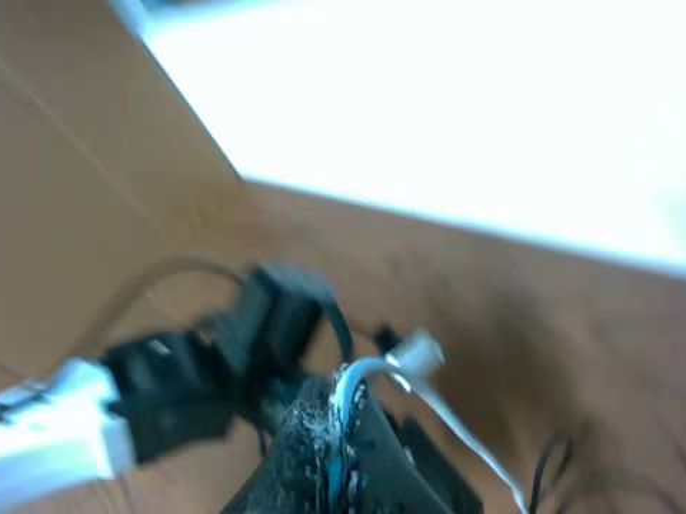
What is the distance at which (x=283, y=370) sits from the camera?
34.0 cm

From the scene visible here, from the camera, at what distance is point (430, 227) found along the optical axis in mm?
738

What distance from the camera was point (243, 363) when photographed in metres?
0.32

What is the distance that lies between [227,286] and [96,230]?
29.7cm

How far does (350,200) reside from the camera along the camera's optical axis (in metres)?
0.86

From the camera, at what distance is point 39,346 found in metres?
0.86

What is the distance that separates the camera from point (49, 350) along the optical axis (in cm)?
87.9

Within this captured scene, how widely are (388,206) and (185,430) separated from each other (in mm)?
581

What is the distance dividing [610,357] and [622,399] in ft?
0.15

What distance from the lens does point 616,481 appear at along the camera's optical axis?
1.457 feet

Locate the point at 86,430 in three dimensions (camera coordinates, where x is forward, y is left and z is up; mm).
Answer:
(253, 144, -98)

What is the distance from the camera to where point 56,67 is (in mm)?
768

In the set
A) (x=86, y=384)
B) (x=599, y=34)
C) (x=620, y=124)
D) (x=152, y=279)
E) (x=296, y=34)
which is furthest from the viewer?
(x=152, y=279)

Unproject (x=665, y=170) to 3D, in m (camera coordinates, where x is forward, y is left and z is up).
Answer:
(0.464, -0.315, 0.085)

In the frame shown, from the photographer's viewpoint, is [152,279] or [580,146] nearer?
[580,146]

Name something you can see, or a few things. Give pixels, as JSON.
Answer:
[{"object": "white cable", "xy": [445, 414]}]

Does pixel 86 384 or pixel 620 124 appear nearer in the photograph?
pixel 86 384

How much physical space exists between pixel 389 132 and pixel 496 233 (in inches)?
8.39
